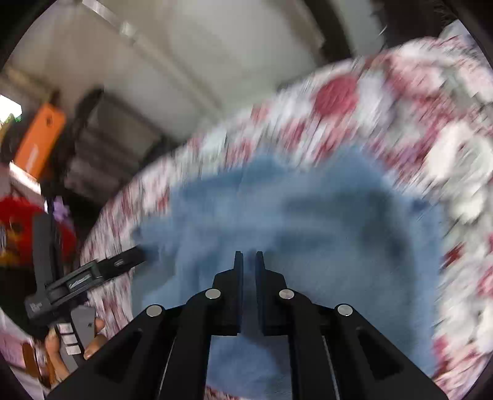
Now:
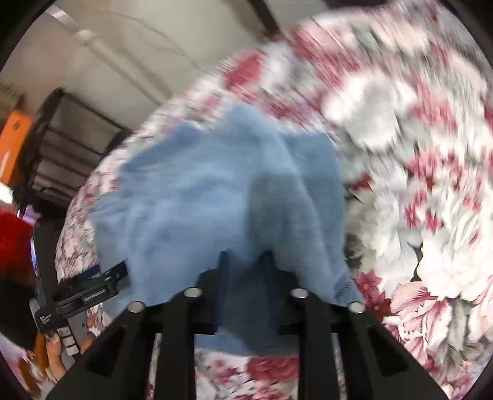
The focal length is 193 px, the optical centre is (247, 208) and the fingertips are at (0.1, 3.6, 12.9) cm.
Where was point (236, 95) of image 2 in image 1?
[326, 127]
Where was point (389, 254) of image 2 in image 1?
[458, 320]
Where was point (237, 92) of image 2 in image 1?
[329, 123]
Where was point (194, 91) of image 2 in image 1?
[268, 112]
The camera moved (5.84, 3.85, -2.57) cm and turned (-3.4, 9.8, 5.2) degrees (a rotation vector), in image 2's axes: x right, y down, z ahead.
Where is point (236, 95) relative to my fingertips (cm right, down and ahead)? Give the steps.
Same point in image 1: (326, 127)
Lens distortion: too large to triangulate
Estimated depth ≈ 20.5 cm
Right of the camera ≈ -1.4 cm
Down from the camera ≈ -13.7 cm
Offset = (right, down, depth) - fingertips = (-1.4, -13.7, 20.5) - (0.1, 3.6, 12.9) = (-1.5, -17.3, 7.6) cm
Between the fingers? no
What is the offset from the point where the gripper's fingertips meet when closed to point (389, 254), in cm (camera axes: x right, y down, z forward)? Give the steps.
Same point in image 1: (458, 320)
Lens distortion: too large to triangulate
Estimated depth ≈ 11.4 cm
Right of the camera ≈ 10.7 cm
Down from the camera ≈ 3.5 cm
Offset = (right, down, depth) - fingertips = (10.7, 3.5, 11.4) - (0.1, 3.6, 12.9) = (10.6, -0.1, -1.5) cm
Between the fingers? no
